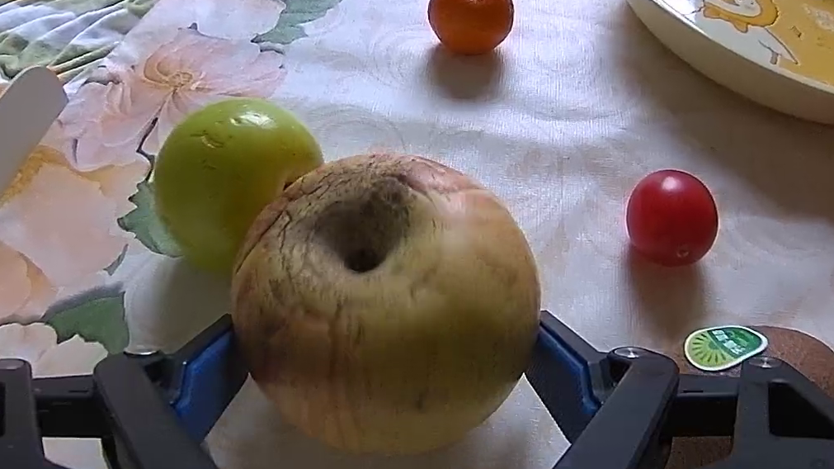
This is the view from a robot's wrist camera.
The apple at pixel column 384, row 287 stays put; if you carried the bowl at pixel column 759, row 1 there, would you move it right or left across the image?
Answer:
left
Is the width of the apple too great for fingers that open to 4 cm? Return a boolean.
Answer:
true
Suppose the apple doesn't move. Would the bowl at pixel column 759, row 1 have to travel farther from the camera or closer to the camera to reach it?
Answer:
closer
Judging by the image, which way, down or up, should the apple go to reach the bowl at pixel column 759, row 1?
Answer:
up
